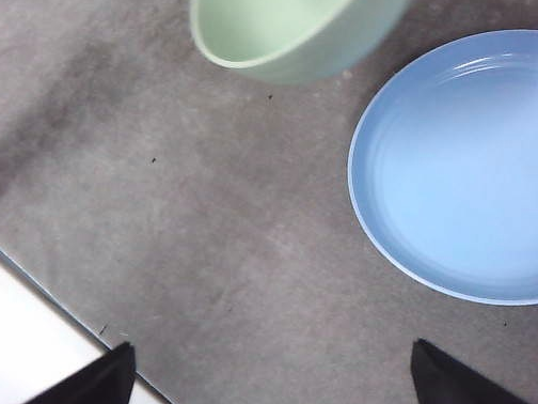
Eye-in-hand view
left or right of the gripper, the plate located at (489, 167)?
Answer:
right
Distance and direction, both horizontal and vertical, from the gripper's aim to the bowl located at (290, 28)? Answer in metres.
Answer:
0.013 m to the right; 0.089 m up
how far do the fingers have to go forward to get to the plate
Answer in metres.
Answer:
approx. 0.235 m
